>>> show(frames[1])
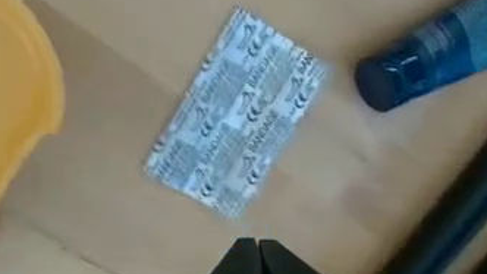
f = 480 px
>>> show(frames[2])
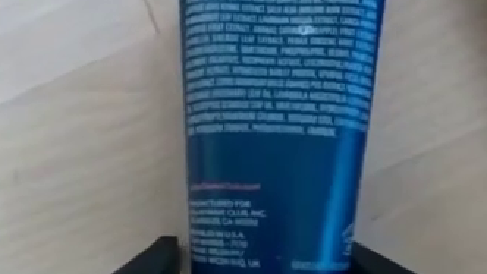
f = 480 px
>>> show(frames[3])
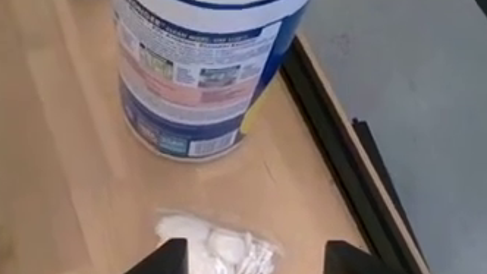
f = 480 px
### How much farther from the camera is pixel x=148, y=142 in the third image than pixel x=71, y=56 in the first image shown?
13.7 cm

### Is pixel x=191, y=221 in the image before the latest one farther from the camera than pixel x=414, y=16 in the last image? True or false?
false

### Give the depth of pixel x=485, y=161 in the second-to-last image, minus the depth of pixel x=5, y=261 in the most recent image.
-20.2 cm

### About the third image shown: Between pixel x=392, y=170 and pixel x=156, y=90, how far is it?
121.5 cm

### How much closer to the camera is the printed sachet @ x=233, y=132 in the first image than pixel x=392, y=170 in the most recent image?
114.8 cm

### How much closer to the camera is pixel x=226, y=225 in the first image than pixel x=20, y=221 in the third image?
7.3 cm

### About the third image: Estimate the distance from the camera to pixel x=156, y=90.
27.3 cm

